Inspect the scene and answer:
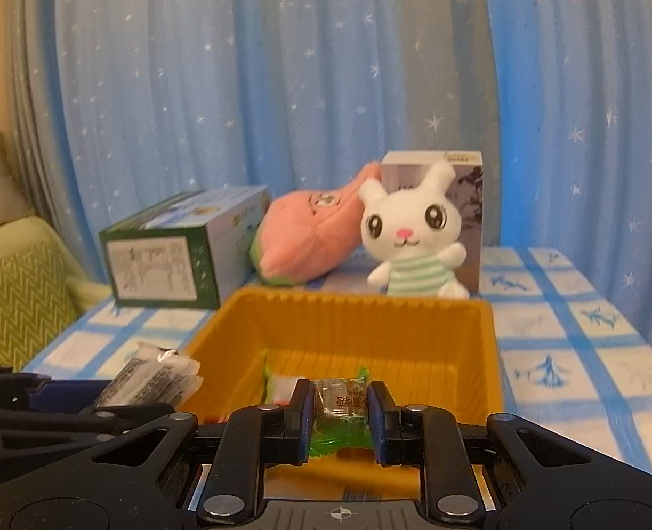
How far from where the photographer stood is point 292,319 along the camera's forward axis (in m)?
0.43

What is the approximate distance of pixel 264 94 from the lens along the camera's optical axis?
838 mm

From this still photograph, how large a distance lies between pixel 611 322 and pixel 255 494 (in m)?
0.53

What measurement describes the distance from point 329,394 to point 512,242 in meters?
0.70

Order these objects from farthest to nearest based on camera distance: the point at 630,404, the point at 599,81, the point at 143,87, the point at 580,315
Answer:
the point at 143,87 → the point at 599,81 → the point at 580,315 → the point at 630,404

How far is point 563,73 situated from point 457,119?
0.23 metres

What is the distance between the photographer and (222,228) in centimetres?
56.6

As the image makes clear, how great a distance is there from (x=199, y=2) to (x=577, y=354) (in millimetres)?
986

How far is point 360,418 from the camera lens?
0.13 metres

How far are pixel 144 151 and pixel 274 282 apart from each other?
0.70 m

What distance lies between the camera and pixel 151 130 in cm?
98.7

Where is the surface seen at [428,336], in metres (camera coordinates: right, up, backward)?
(0.104, -0.072, -0.391)

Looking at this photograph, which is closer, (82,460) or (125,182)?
(82,460)

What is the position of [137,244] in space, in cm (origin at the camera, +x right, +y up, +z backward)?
(-28.1, 3.4, -55.0)

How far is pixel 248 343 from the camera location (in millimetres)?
432

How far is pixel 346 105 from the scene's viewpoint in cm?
78.0

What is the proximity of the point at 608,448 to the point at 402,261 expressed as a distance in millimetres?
309

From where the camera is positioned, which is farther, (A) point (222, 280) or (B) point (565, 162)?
(B) point (565, 162)

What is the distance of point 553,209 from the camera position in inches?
26.44

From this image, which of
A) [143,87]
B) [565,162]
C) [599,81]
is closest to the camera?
[599,81]

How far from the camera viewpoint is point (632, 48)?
46.4 centimetres

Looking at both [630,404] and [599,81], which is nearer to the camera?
[630,404]

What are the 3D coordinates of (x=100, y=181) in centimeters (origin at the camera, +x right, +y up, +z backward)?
(-75.7, 29.1, -116.8)
